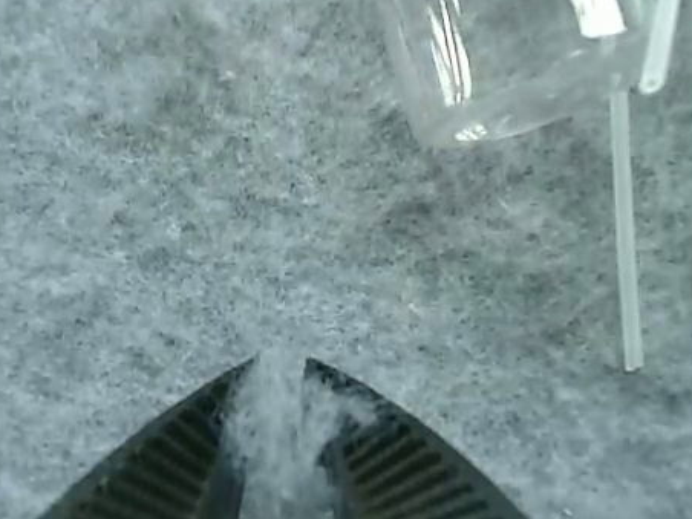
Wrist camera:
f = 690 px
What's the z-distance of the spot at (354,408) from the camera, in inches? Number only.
4.5
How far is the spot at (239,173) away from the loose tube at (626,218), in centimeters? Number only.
7.7
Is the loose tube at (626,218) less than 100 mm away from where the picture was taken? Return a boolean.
False
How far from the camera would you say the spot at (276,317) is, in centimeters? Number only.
13.6
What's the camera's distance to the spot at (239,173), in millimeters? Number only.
139
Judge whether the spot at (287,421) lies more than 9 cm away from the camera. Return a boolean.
True
